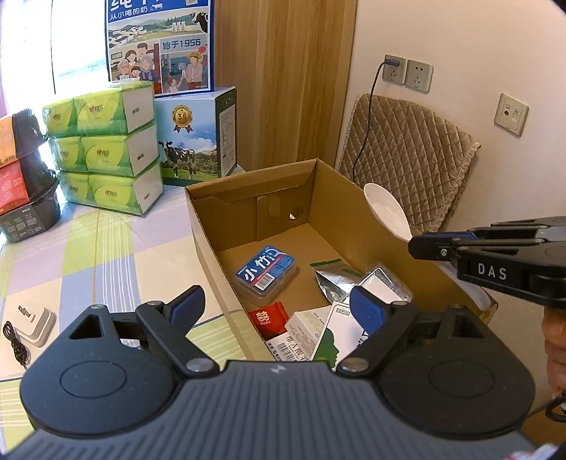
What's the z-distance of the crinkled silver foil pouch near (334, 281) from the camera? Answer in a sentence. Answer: I'd estimate 32.8cm.
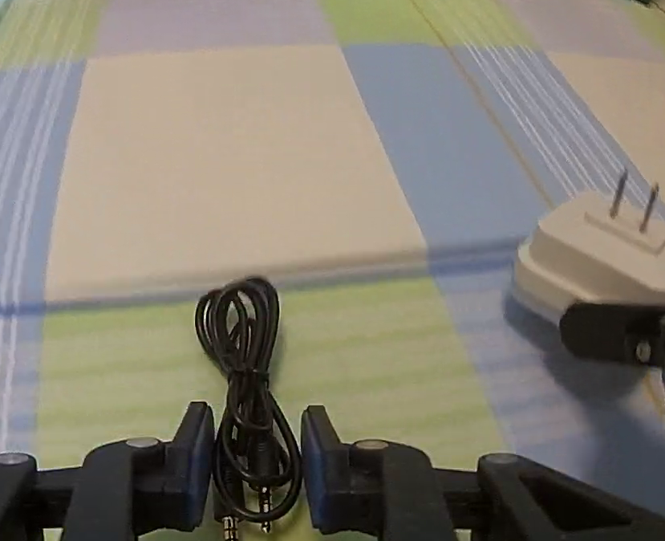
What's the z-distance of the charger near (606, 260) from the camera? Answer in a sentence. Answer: I'd estimate 18.1cm.
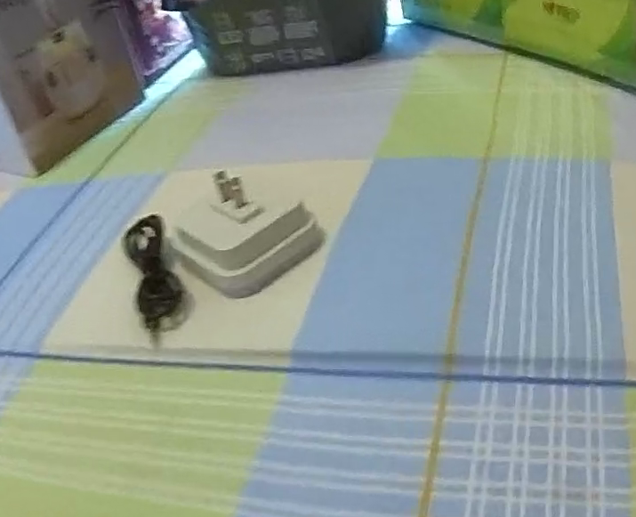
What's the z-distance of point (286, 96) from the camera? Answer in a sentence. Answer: I'd estimate 52.7cm.
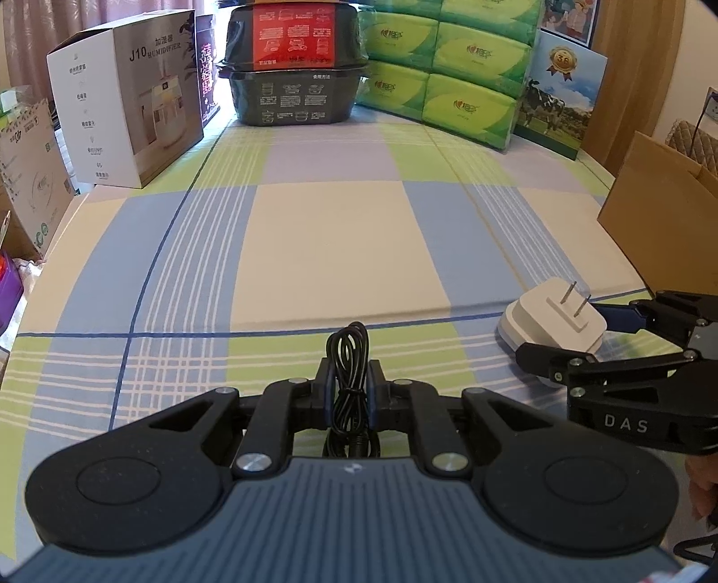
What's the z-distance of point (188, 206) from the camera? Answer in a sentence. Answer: I'd estimate 28.2cm.
